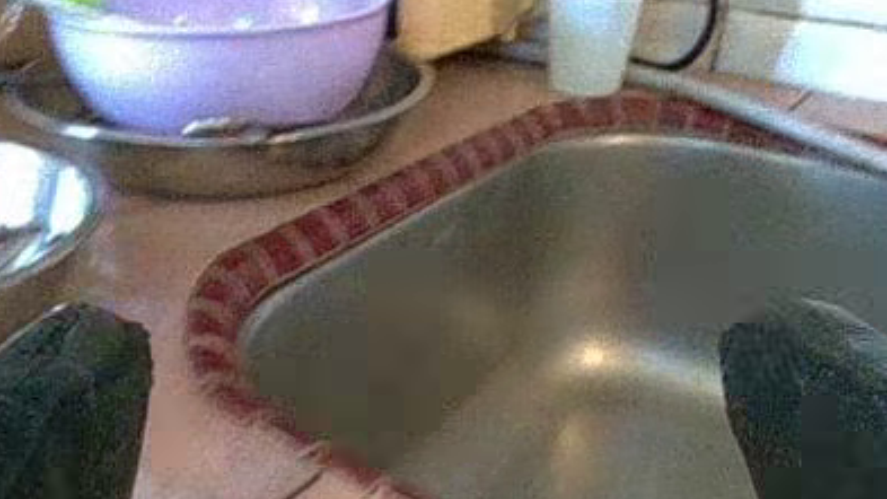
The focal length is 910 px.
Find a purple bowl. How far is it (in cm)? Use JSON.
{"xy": [274, 48], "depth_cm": 32.8}
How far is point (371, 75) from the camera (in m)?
0.404
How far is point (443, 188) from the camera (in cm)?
38.6
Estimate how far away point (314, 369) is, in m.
0.325
